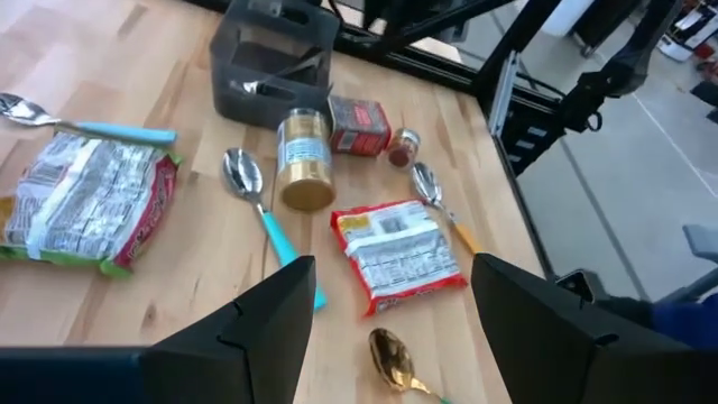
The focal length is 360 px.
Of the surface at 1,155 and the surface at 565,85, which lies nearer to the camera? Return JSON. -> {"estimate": "surface at 1,155"}
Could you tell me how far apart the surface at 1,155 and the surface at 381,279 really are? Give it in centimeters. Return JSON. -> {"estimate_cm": 35.5}
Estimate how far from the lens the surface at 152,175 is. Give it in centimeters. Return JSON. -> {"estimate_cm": 32.1}
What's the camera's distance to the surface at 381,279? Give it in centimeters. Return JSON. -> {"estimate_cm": 35.0}
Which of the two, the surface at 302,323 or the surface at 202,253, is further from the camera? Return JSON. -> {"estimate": "surface at 202,253"}
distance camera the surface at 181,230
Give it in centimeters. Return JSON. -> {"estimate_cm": 33.6}
